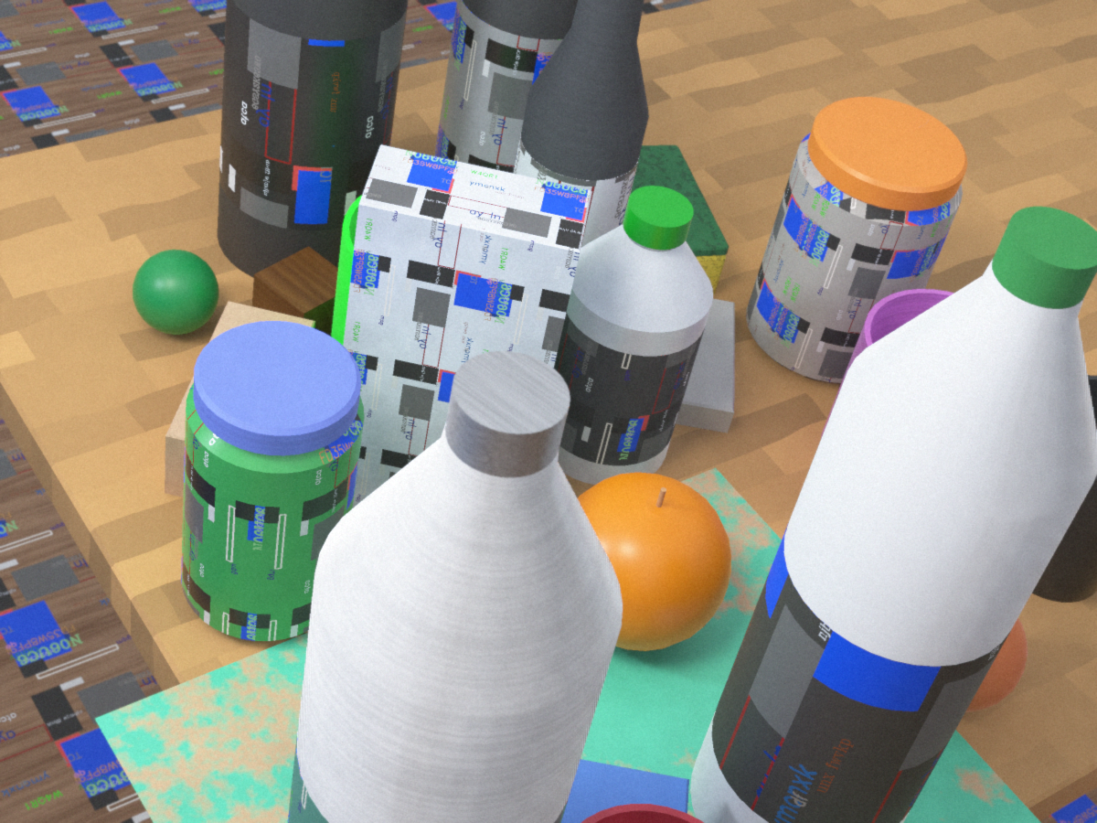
range point column 645, row 70 to the bottle at column 912, row 544 (m): 0.629
the jar at column 266, row 474 range from camera (m): 0.673
range to the bottle at column 912, row 544 (m): 0.563
estimated depth of point column 645, row 70 (m): 1.131
